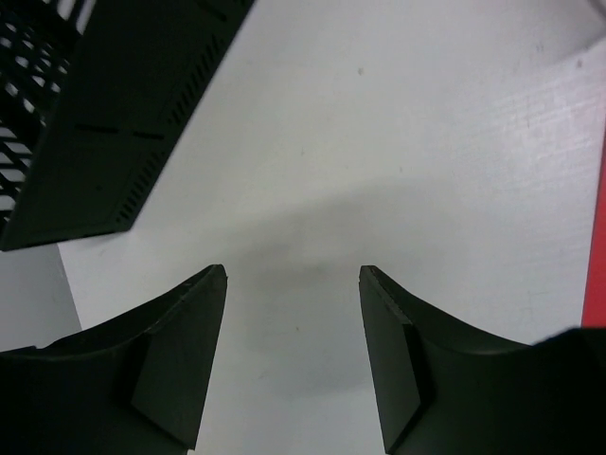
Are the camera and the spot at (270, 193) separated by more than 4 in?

Yes

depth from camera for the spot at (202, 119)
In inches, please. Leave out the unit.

9.5

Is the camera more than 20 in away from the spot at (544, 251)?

No

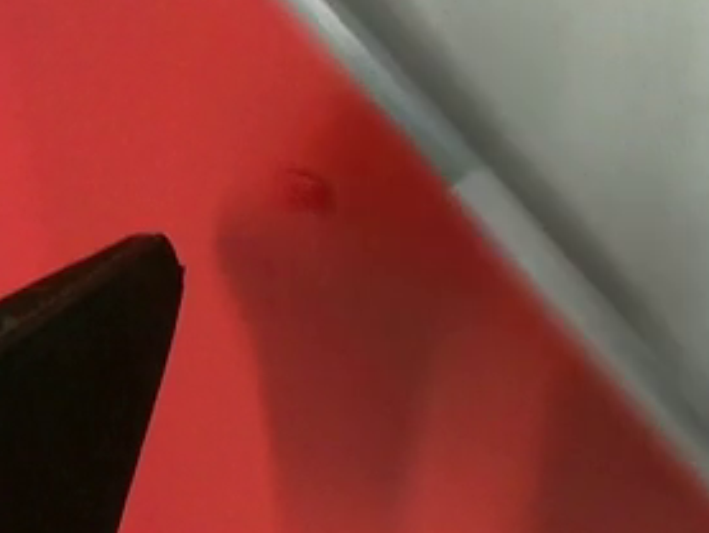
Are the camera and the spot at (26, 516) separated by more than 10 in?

No

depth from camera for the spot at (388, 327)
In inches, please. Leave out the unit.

7.0

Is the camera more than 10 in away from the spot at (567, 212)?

No

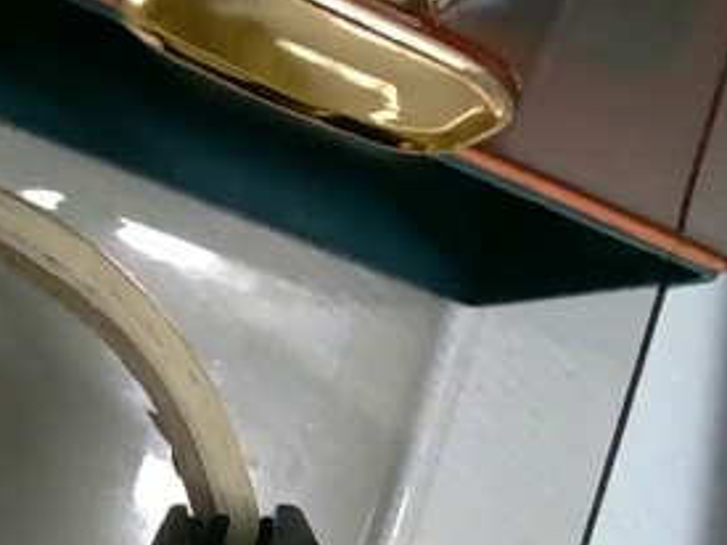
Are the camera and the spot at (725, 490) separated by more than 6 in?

Yes

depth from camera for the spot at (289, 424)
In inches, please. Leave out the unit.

8.6

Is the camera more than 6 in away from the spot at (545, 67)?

No

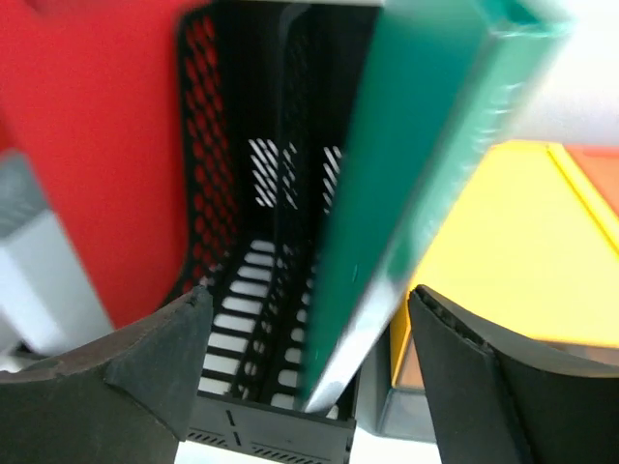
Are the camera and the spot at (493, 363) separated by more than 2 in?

Yes

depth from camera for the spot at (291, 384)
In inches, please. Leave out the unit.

13.3

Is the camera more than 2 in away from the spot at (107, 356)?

Yes

